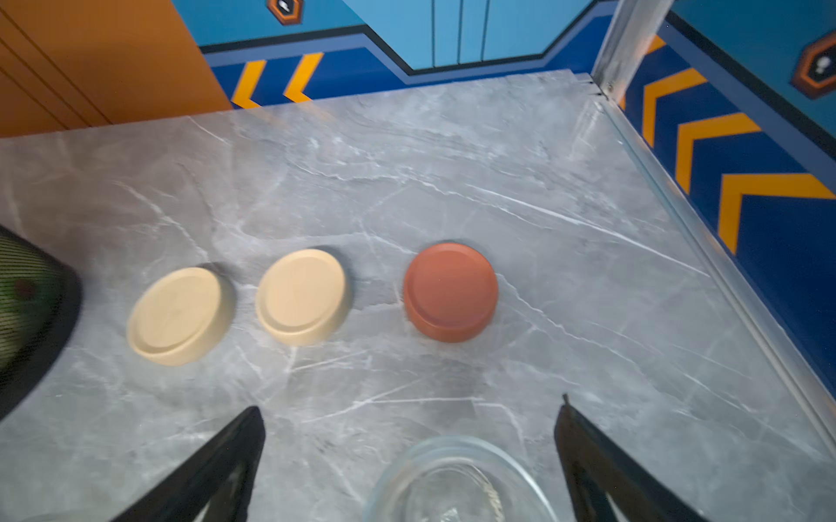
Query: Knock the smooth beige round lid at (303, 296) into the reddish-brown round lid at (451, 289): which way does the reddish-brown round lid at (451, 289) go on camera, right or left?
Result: Right.
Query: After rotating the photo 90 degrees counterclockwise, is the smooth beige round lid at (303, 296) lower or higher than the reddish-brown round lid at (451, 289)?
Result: Lower.
